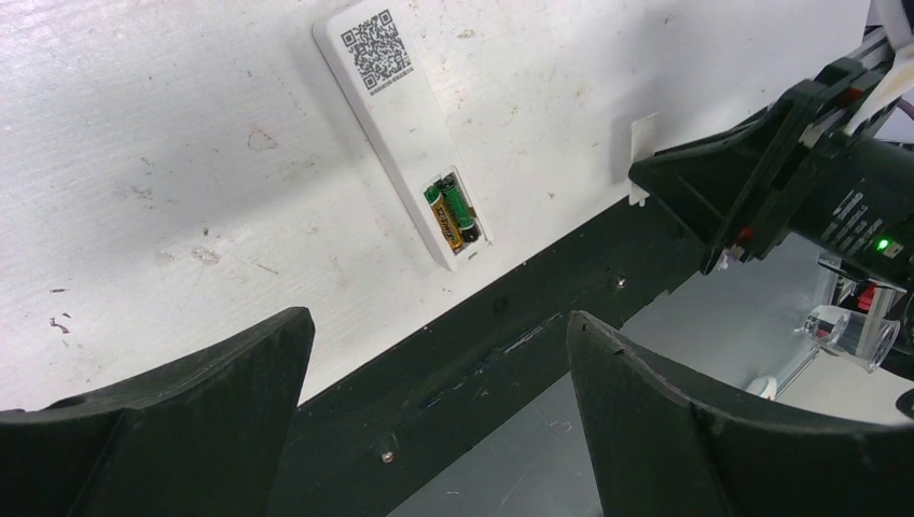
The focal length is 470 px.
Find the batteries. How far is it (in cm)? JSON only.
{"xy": [453, 213], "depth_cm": 26.5}
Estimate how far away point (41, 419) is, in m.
0.057
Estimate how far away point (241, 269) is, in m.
0.229
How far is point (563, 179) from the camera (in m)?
0.329
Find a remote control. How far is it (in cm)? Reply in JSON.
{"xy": [402, 120], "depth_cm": 22.5}
